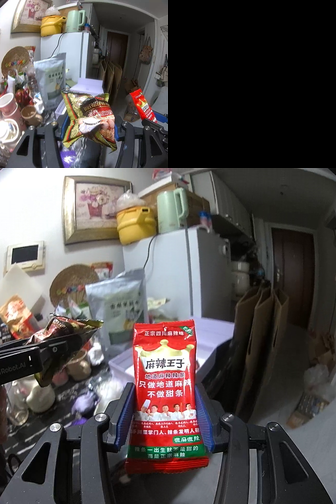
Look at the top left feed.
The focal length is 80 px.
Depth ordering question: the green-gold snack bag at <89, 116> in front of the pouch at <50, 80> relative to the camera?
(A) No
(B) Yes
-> (B) Yes
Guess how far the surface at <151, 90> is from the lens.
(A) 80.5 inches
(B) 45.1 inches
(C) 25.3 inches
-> (B) 45.1 inches
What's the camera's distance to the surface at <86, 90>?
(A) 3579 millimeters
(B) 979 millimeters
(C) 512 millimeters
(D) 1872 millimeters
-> (C) 512 millimeters
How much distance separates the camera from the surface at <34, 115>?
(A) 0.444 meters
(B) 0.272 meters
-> (B) 0.272 meters
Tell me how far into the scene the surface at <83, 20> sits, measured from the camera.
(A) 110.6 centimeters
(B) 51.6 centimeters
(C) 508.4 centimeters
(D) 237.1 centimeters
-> (B) 51.6 centimeters
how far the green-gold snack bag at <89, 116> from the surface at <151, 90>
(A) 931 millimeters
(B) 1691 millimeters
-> (B) 1691 millimeters
